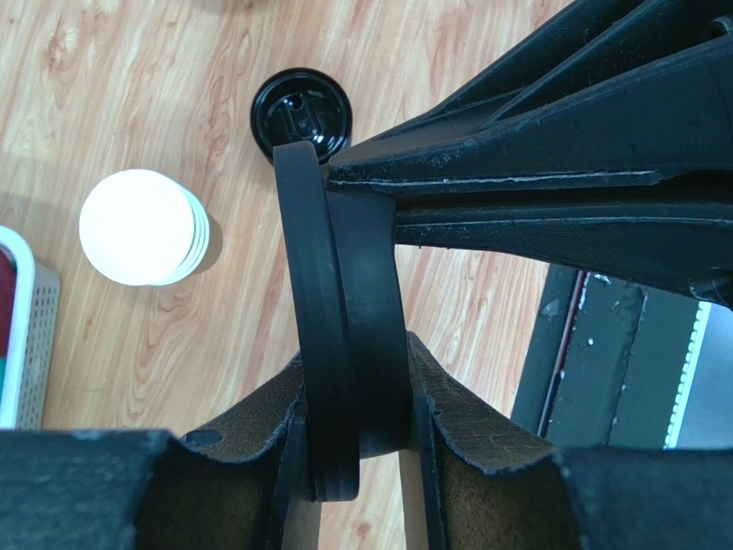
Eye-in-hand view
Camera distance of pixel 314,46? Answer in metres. It's about 0.516 metres away.
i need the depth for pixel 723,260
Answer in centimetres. Looks like 7.8 centimetres.
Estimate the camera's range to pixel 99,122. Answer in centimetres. That's 51.6 centimetres.
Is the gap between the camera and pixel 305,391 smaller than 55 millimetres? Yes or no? no
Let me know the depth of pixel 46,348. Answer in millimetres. It's 485 millimetres away.
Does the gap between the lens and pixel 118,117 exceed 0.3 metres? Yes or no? yes
